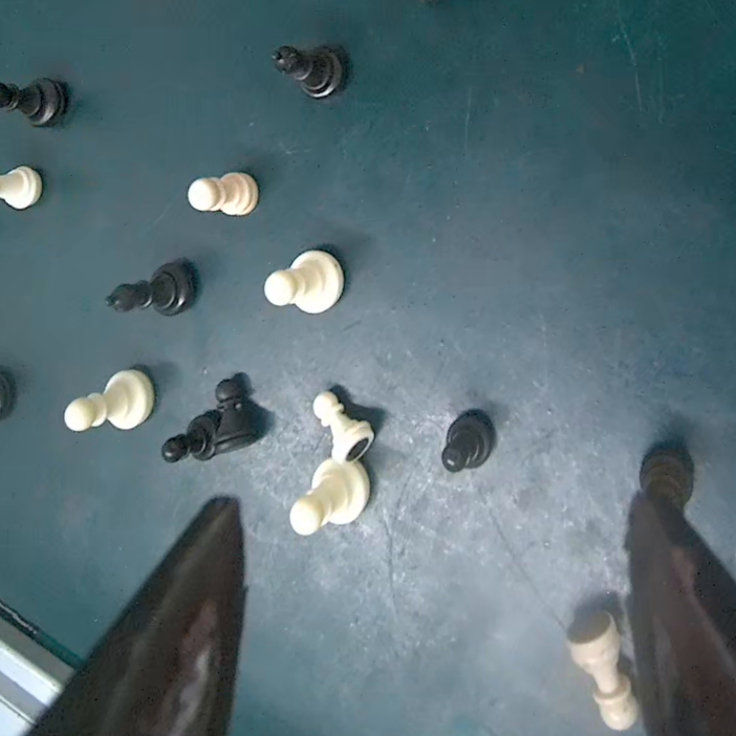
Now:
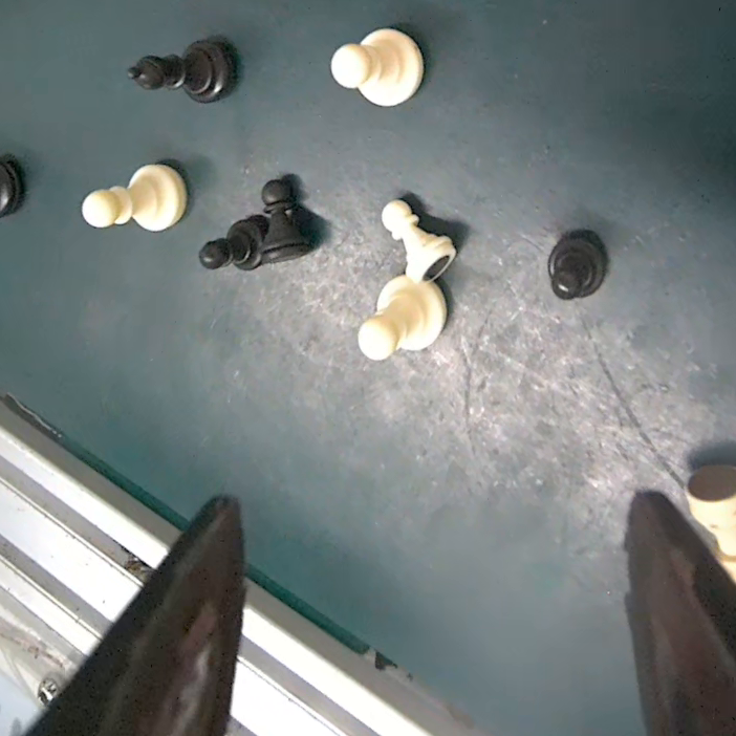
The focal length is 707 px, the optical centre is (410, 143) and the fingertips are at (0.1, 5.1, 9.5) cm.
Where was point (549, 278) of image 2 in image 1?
[443, 454]
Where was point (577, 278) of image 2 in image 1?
[463, 453]
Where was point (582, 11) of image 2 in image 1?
[461, 231]
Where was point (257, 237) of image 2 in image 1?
[211, 430]
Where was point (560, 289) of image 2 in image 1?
[448, 462]
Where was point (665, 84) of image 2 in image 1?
[525, 286]
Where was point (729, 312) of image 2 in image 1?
[590, 473]
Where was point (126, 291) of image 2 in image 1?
[99, 487]
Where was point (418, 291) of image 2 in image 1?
[343, 471]
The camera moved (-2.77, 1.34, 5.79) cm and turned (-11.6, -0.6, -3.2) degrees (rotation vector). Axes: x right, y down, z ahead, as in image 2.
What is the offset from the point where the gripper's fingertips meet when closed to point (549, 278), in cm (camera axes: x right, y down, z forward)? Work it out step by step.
In image 1: (443, 454)
Lens distortion: small
Corrected for the turn = (443, 454) rotated by (11.6, 0.6, 3.2) degrees = (436, 297)
Disparity in x = 436 - 549 = -113 px
Pixels from centre = 436 - 410 = 26 px
Depth = (focal length * move right - pixels from centre * move ahead) / disparity = (707 * (-2.77) - 26 * 5.79) / (-113) = (-1958.39 - 150.54) / (-113) = -2108.93 / (-113) = 18.7 cm
Right of the camera ~ 3.7 cm
Down from the camera ~ 3.3 cm
Offset = (right, down, depth) - fingertips = (3.7, 3.3, 18.7) - (0.1, 5.1, 9.5) = (3.6, -1.8, 9.2) cm
Between the fingers? no
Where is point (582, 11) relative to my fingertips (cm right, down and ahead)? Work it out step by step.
In image 1: (461, 231)
Lens distortion: small
Corrected for the turn = (461, 231) rotated by (11.6, 0.6, 3.2) degrees = (467, 90)
Disparity in x = 467 - 582 = -115 px
Pixels from centre = 467 - 410 = 57 px
Depth = (focal length * move right - pixels from centre * move ahead) / disparity = (707 * (-2.77) - 57 * 5.79) / (-115) = (-1958.39 - 330.03) / (-115) = -2288.42 / (-115) = 19.9 cm
Right of the camera ~ 4.8 cm
Down from the camera ~ -3.5 cm
Offset = (right, down, depth) - fingertips = (4.8, -3.5, 19.9) - (0.1, 5.1, 9.5) = (4.7, -8.6, 10.4) cm
Between the fingers? no
